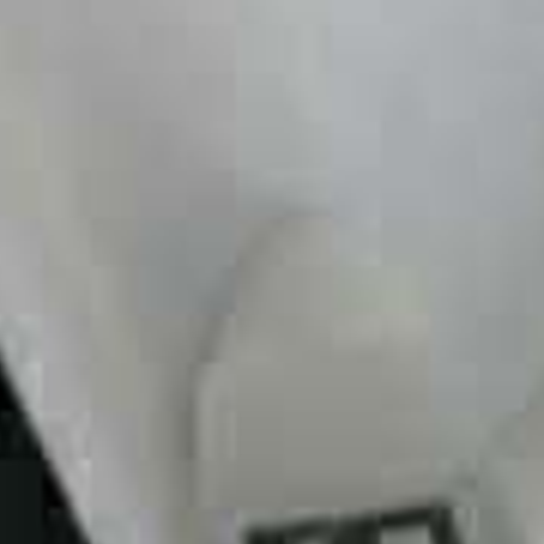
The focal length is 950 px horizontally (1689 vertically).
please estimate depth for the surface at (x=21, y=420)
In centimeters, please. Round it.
I'd estimate 15 cm.
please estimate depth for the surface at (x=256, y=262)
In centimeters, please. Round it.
I'd estimate 14 cm.
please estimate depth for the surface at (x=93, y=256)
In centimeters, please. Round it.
I'd estimate 14 cm.
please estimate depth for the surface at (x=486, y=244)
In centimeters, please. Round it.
I'd estimate 14 cm.
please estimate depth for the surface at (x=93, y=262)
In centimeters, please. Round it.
I'd estimate 14 cm.
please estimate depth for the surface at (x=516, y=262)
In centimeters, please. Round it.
I'd estimate 15 cm.
